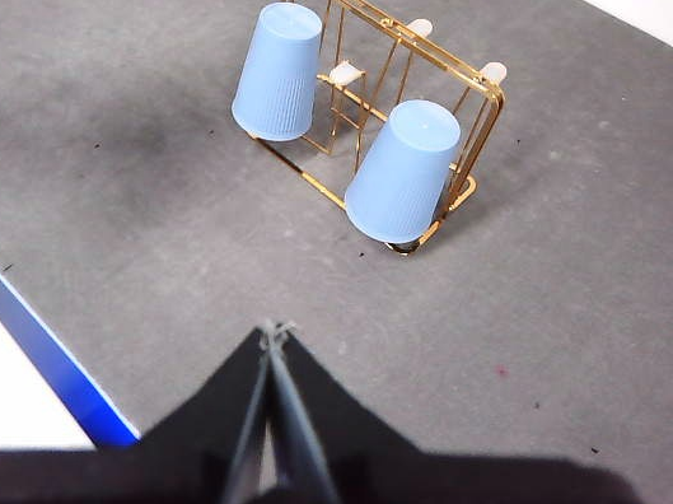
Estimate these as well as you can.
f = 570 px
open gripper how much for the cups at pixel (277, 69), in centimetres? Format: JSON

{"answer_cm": 6.5}

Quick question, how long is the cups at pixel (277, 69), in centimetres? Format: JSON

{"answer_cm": 12.4}

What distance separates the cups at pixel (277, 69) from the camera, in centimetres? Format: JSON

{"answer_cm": 48.6}

